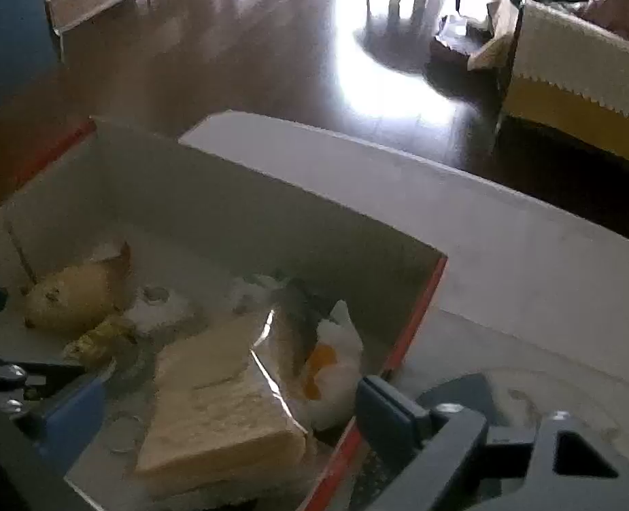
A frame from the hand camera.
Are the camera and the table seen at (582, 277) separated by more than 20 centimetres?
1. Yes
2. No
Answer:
1.
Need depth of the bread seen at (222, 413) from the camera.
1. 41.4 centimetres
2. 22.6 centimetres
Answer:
2.
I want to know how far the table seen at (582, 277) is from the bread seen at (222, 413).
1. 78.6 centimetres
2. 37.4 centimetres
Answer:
2.
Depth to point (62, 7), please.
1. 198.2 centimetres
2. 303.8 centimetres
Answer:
1.
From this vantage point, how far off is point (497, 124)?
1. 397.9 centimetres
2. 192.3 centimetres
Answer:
2.
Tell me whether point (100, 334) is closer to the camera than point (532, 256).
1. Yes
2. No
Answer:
1.
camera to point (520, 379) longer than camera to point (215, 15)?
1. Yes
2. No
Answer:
2.
